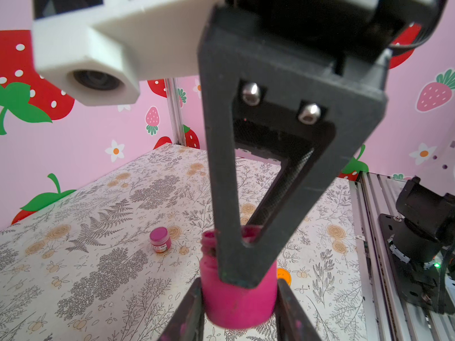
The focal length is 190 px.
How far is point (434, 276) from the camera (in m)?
0.313
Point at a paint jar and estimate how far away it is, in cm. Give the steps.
Location: (160, 240)
Endpoints: (156, 228), (164, 251)
Apparent size = √((164 - 156)² + (251 - 228)²) = 24 px
Real size ≈ 4.3 cm
Distance from the camera = focal length · real size / apparent size = 190 · 4.3 / 24 = 34.0 cm
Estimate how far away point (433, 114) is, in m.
0.481
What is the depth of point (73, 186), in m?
0.508
